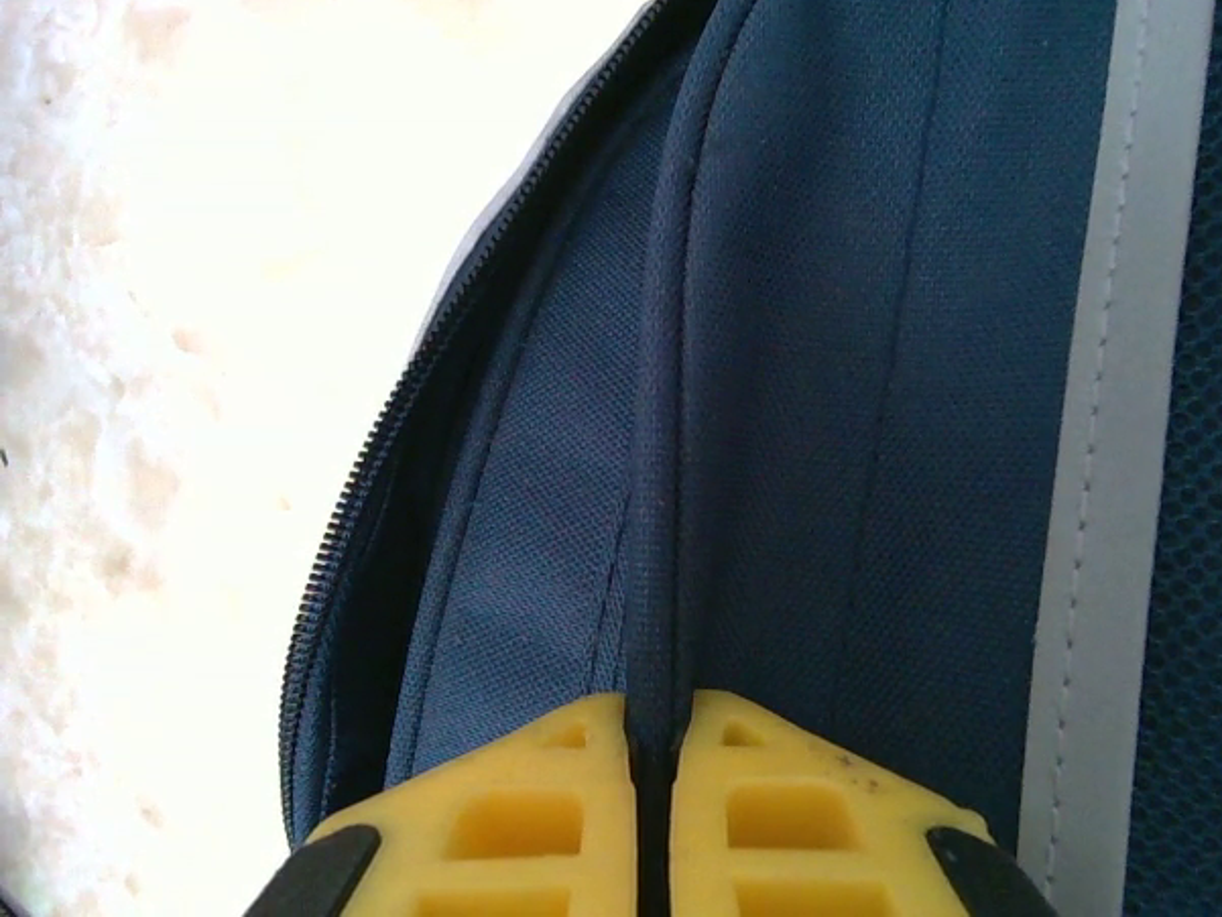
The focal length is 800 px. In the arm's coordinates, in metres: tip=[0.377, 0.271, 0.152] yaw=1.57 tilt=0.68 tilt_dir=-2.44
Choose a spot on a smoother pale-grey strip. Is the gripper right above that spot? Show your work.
Smoother pale-grey strip: pixel (1098, 450)
Going straight down, the gripper lands at: (889, 591)
Offset right in the image ≈ 0.047 m
Offset up in the image ≈ 0.034 m
Image right, in the arm's axes = (cos(yaw), sin(yaw)) = (cos(1.57), sin(1.57)) = (0.001, 1.000)
Image up, in the arm's axes = (-sin(yaw), cos(yaw)) = (-1.000, 0.001)
Move = offset right × image right + offset up × image up = 0.047 × (0.001, 1.000) + 0.034 × (-1.000, 0.001) = (-0.034, 0.047) m
New position = tip + move = (0.377, 0.271) + (-0.034, 0.047) = (0.343, 0.318) m
Distance to move = √((-0.034)² + 0.047²) = 0.058 m
Lined up (within 0.02 m)? 0.058 ≥ 0.02, so no
